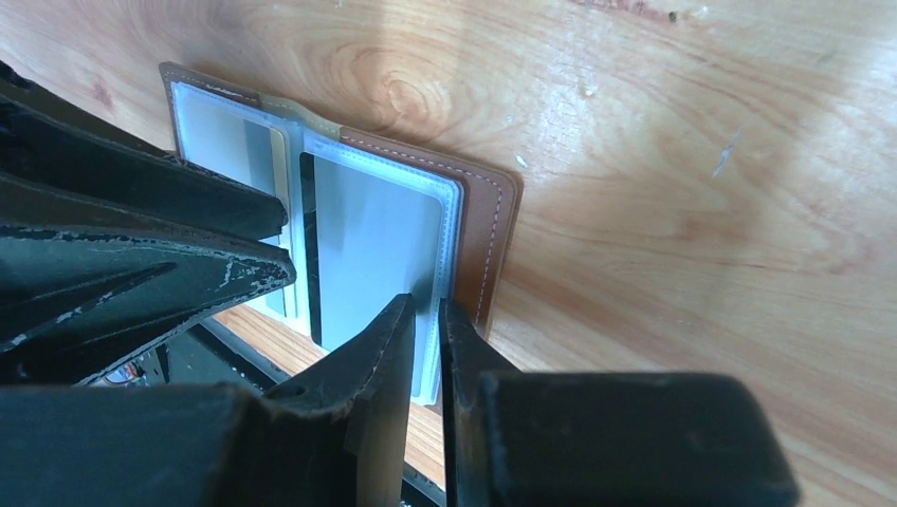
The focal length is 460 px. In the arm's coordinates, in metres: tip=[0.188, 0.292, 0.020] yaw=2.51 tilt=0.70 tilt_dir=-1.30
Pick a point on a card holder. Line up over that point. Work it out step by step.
Card holder: at (374, 194)
Going straight down, the gripper lands at: (428, 303)
Offset right in the image: about -0.019 m
Offset up in the image: about 0.034 m
Image right, in the arm's axes = (cos(yaw), sin(yaw)) = (cos(2.51), sin(2.51)) = (-0.807, 0.590)
Image up, in the arm's axes = (-sin(yaw), cos(yaw)) = (-0.590, -0.807)
Move = offset right * image right + offset up * image up = -0.019 * (-0.807, 0.590) + 0.034 * (-0.590, -0.807) = (-0.005, -0.039) m
Goal = tip + move = (0.188, 0.292) + (-0.005, -0.039) = (0.183, 0.253) m
Distance to move = sqrt((-0.005)^2 + (-0.039)^2) = 0.039 m
Already lined up (within 0.02 m)? 0.039 >= 0.02, so no
